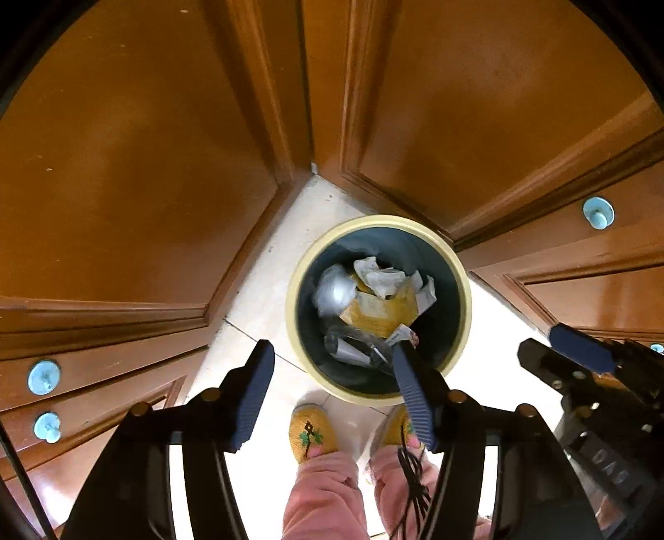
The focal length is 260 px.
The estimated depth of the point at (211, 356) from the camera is 53 cm.
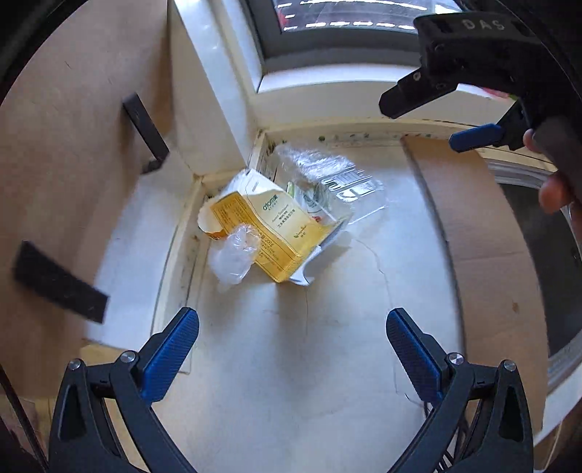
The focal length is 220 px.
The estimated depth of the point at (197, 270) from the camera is 27 cm.
